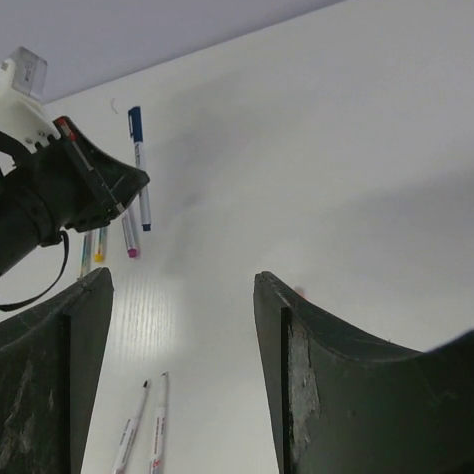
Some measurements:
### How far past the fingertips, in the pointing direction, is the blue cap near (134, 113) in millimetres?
Roughly 298 mm.

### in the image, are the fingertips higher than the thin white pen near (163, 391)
Yes.

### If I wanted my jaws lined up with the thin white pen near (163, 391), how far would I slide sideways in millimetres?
31 mm left.

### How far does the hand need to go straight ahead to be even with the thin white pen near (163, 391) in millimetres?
Roughly 41 mm.

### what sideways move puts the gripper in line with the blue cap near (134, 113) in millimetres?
70 mm left.

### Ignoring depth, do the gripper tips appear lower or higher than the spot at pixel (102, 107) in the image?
Lower.

